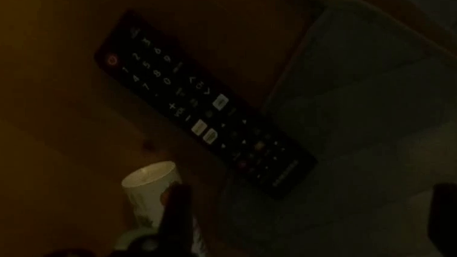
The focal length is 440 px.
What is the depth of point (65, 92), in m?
0.317
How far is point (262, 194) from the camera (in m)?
0.348
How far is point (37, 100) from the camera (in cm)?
31.7
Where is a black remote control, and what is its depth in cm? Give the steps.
Position in the image: (205, 104)
Opposite edges: (110, 33), (301, 181)
Span in pixels = √((301 − 110)² + (181 − 33)²) = 242 px
Physical span ≈ 17.3 cm
Depth = focal length × physical span ÷ span in pixels = 440 × 17.3 ÷ 242 = 31.5 cm
